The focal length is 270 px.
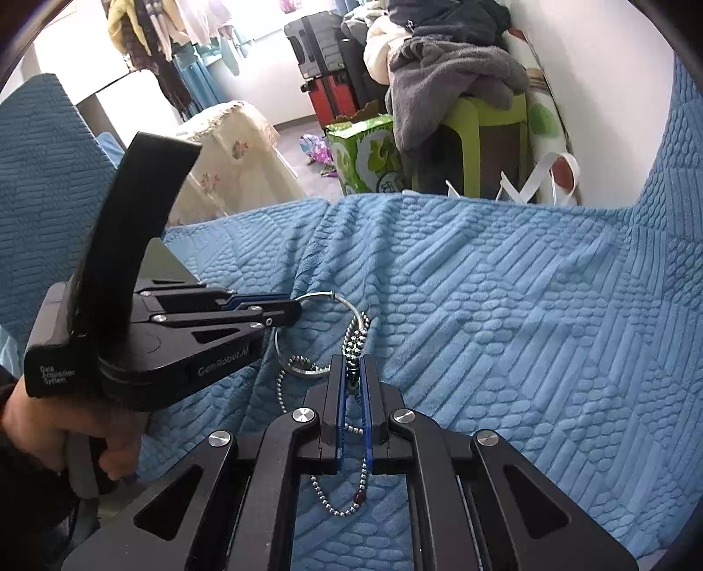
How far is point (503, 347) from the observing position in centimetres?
15.7

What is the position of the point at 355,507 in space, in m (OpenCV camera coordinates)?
(0.003, 0.123, 0.120)

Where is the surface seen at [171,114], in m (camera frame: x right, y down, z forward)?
(-1.589, -1.597, 1.613)

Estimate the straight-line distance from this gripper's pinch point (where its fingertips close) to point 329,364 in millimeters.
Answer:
53

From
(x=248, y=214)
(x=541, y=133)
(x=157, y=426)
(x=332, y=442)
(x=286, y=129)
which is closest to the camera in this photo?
(x=332, y=442)

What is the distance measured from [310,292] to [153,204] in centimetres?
15.2

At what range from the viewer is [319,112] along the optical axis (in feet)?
4.304

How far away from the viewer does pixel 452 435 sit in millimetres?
72

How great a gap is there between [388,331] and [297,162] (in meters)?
1.479

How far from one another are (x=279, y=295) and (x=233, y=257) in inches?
5.13

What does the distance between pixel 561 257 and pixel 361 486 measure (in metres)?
0.237

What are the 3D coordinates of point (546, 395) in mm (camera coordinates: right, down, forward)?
(126, 65, 130)

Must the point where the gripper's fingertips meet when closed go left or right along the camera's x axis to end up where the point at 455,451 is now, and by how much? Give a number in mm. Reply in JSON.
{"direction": "right", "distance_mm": 30}

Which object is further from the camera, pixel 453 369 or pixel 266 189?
pixel 266 189

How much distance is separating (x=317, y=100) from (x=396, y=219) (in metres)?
1.447

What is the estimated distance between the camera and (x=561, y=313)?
15.7 cm

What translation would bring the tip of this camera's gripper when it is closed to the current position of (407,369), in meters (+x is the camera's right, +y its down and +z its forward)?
(0.036, 0.012, 0.037)

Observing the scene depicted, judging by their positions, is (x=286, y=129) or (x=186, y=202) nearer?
(x=186, y=202)

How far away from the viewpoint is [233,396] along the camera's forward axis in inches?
7.06

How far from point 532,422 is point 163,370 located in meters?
0.191

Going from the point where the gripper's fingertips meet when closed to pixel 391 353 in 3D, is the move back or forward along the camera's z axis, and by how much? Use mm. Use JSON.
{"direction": "forward", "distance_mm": 46}

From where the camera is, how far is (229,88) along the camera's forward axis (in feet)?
5.540

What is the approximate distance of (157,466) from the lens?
6.12 inches

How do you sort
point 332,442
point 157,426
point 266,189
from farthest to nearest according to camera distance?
1. point 266,189
2. point 157,426
3. point 332,442

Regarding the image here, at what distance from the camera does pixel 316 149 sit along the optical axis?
1.205 meters

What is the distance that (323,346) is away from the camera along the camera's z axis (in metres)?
0.190

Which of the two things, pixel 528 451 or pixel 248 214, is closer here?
pixel 528 451
